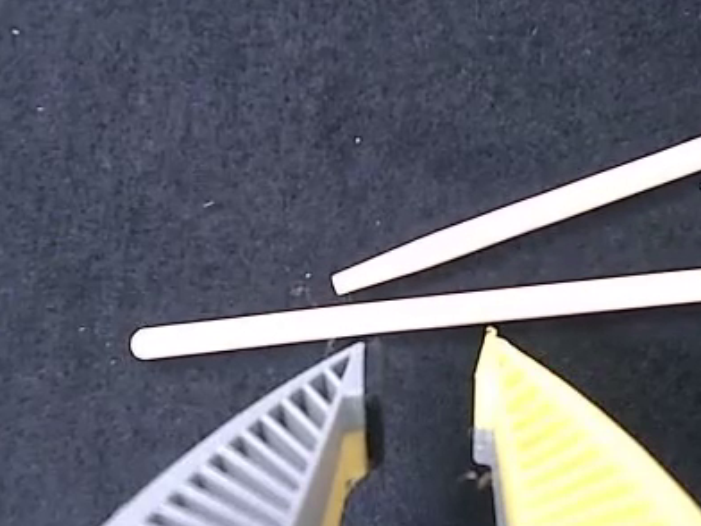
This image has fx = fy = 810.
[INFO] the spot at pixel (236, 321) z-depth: 155 mm
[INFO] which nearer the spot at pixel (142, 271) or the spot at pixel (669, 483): The spot at pixel (669, 483)
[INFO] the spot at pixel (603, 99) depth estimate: 150 mm
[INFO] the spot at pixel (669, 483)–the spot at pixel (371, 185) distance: 81 mm
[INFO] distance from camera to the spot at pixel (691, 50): 148 mm
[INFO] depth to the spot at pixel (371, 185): 156 mm
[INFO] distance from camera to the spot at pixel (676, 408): 137 mm
